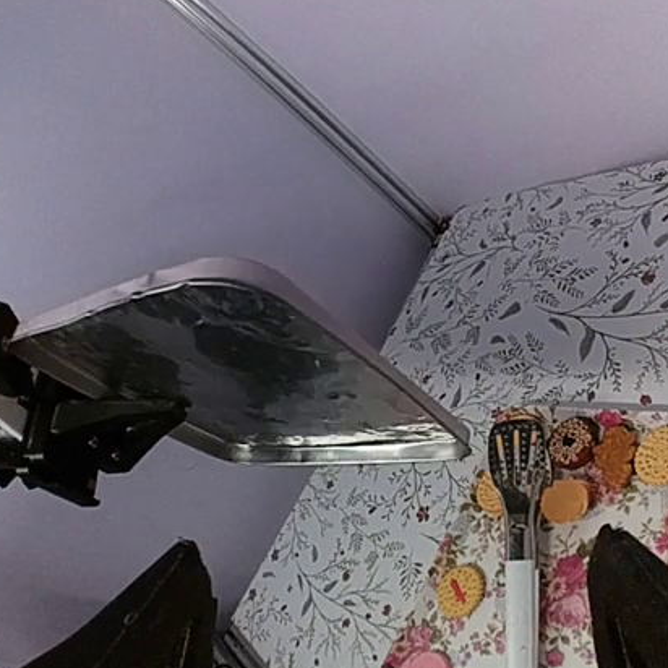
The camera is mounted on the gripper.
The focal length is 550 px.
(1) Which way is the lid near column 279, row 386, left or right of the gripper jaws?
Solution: Left
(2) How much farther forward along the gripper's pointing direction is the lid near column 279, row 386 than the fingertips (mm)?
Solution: Approximately 129mm
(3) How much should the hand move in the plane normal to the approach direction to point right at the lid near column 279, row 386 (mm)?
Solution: 50mm left; 50mm down
